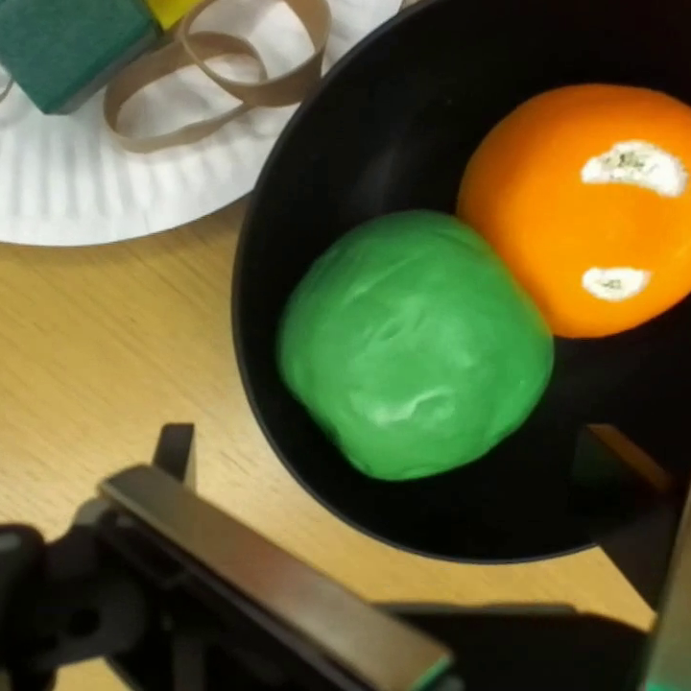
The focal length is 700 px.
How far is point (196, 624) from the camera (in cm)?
9.2
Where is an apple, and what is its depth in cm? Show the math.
Pixel: (415, 345)
Endpoints: (331, 246), (494, 447)
Size in pixels = sqrt((494 - 331)**2 + (447 - 246)**2) = 259 px
Real size ~ 7.4 cm
Depth = focal length * real size / size in pixels = 700 * 7.4 / 259 = 20.0 cm
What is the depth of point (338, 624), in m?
0.080
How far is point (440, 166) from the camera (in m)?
0.241
